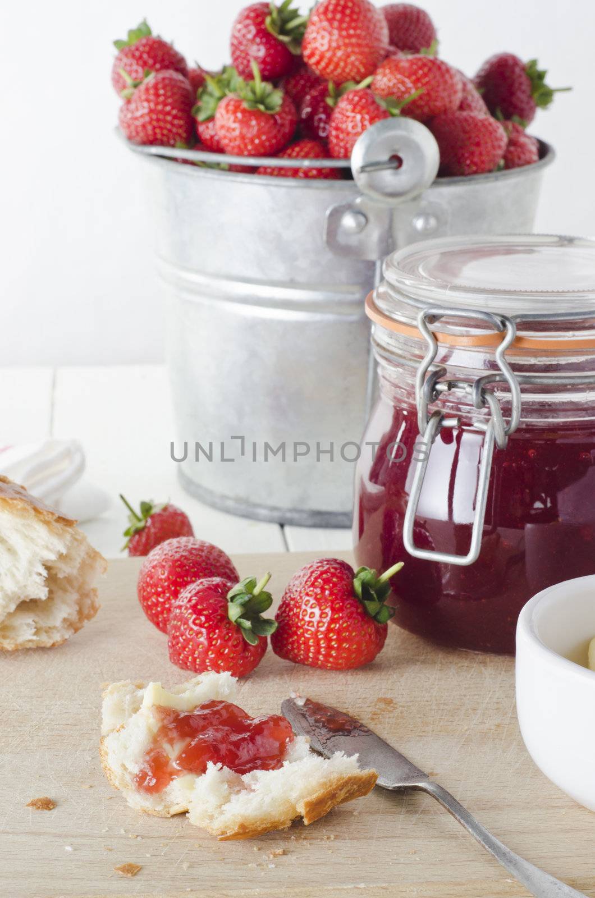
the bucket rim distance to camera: 604 millimetres.
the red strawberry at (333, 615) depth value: 499 millimetres.
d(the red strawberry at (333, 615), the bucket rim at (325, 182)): 183 millimetres.
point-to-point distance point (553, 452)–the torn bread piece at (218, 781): 139 millimetres.
